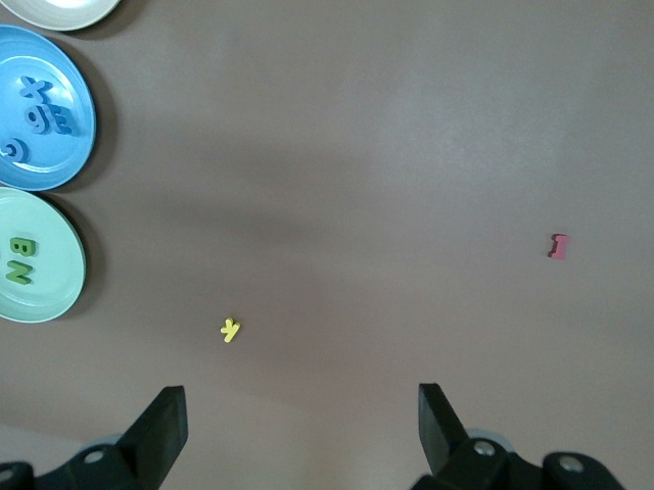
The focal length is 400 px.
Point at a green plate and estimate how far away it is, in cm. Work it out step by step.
Pixel: (42, 252)
Edges: (42, 201), (42, 321)
Apparent size = 321 - 201 = 120 px
Physical size ~ 17.7 cm
Depth = focal length * physical size / apparent size = 400 * 17.7 / 120 = 59.0 cm
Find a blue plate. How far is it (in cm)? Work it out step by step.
Pixel: (46, 102)
Edges: (48, 41), (48, 189)
Apparent size = 189 - 41 = 148 px
Physical size ~ 18.2 cm
Depth = focal length * physical size / apparent size = 400 * 18.2 / 148 = 49.2 cm
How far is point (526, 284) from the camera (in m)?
0.526
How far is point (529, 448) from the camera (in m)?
0.589
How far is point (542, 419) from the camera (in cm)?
57.4
